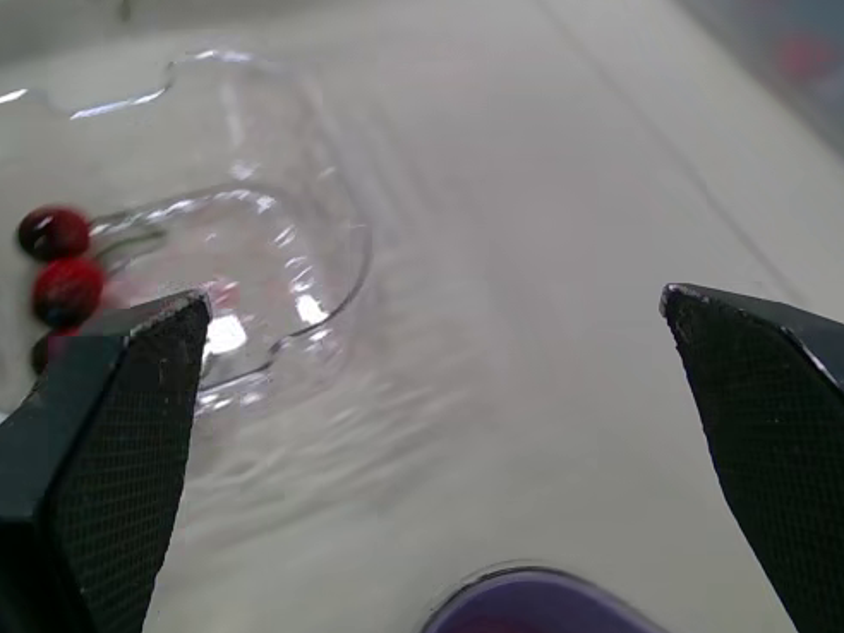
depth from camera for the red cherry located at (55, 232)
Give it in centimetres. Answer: around 30.1 cm
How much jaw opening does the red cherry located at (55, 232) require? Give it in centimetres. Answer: around 3.0 cm
